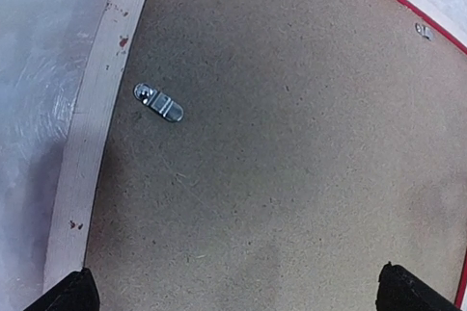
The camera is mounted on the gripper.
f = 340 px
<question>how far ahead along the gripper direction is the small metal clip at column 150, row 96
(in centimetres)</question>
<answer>7.1cm</answer>
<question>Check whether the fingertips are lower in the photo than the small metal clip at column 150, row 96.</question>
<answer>yes</answer>
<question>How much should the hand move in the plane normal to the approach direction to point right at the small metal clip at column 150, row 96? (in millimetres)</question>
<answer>36mm left, 35mm up</answer>
